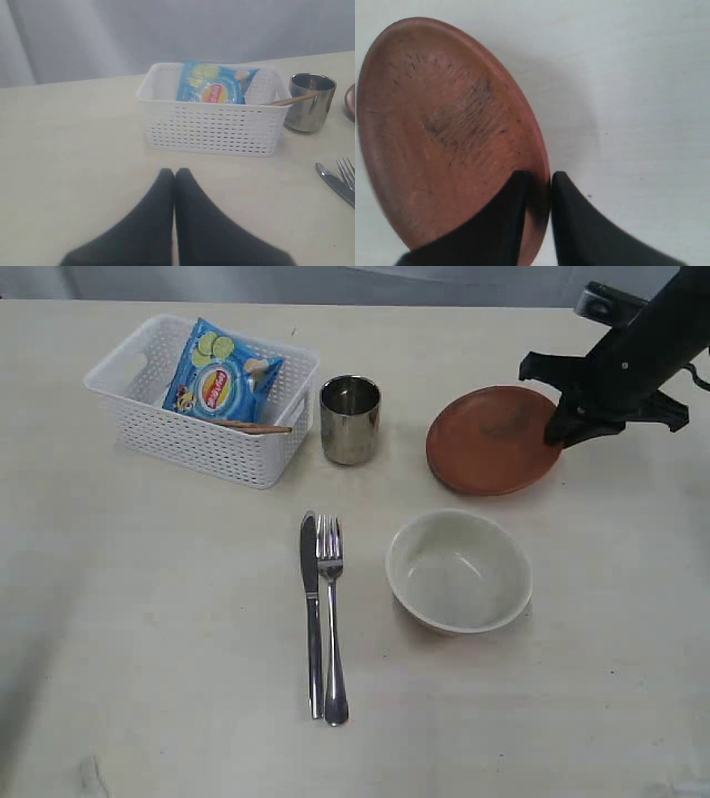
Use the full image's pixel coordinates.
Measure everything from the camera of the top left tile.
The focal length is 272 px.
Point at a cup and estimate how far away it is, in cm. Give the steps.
Pixel: (310, 102)
Endpoints: (305, 132), (314, 74)
Size in the image = √((314 − 305)² + (132 − 74)²) = 59 px
Actual size ≈ 9.8 cm
Depth = focal length × actual size ÷ size in the image = 272 × 9.8 ÷ 59 = 45.2 cm
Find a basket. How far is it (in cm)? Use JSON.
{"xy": [210, 130], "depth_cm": 39.4}
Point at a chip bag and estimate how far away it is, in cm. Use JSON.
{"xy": [213, 83], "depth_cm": 45.4}
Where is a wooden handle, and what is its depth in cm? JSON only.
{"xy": [285, 101], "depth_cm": 37.6}
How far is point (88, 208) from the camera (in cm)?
34.1
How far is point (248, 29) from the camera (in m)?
0.722
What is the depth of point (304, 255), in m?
0.281
